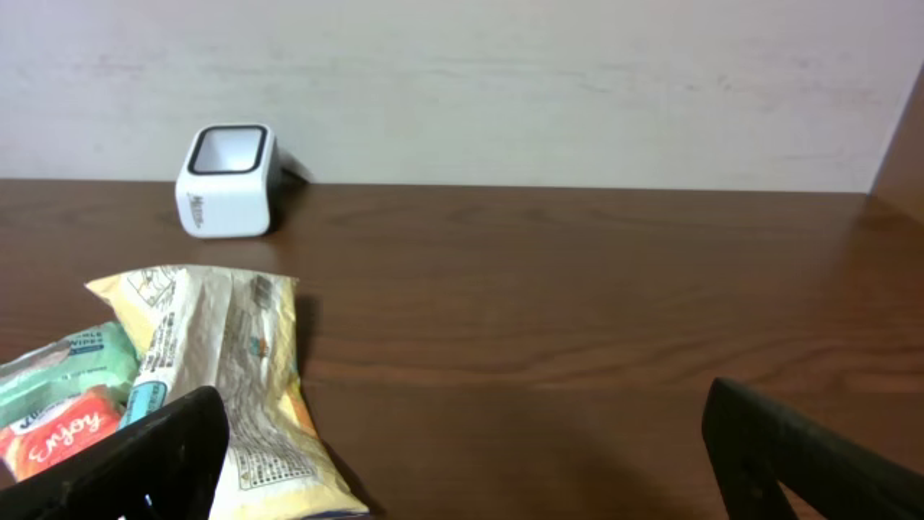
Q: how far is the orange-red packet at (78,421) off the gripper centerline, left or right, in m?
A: Left by 0.194 metres
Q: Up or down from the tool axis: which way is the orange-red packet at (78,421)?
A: Down
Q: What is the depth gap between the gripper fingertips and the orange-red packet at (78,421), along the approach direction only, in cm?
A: 10.7 centimetres
